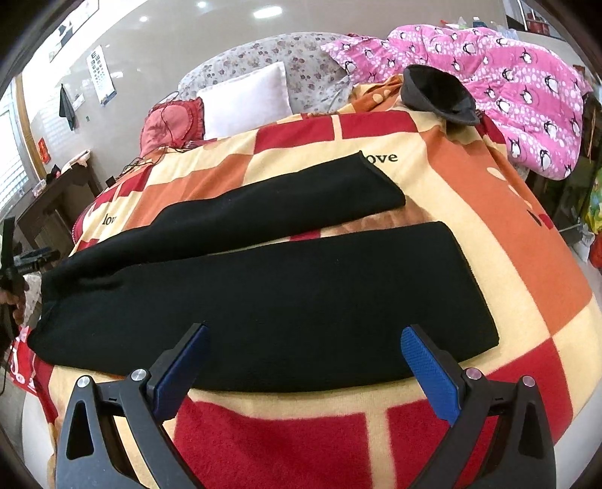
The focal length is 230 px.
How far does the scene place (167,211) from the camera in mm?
246

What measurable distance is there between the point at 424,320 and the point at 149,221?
37.0 cm

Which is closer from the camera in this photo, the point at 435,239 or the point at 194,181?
the point at 435,239

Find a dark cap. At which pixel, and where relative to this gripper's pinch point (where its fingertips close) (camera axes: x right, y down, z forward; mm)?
(436, 93), offset (311, -428, 250)

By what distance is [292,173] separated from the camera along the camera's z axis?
26.9 cm

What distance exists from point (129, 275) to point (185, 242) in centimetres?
7.7

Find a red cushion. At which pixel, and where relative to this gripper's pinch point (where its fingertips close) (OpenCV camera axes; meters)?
(169,124), offset (-0.588, -0.617, 0.622)

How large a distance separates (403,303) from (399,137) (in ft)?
0.906

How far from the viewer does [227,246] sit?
20.6 cm

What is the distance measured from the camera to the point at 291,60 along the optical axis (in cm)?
71.3

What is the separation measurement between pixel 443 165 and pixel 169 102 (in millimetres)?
1134

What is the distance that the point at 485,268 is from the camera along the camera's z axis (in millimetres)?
135

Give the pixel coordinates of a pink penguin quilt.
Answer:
(507, 82)

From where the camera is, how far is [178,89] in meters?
0.788

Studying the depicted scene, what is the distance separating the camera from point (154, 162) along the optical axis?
716 mm

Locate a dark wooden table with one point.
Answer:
(52, 202)

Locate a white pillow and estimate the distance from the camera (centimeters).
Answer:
(244, 101), 71.2 centimeters

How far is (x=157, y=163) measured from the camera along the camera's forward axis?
0.381m

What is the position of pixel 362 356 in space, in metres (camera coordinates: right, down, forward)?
(0.030, 0.052, 0.112)

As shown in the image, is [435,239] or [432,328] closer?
[432,328]

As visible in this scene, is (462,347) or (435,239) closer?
(462,347)

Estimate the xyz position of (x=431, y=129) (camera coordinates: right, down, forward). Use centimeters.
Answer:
(19.5, -19.9, 27.9)
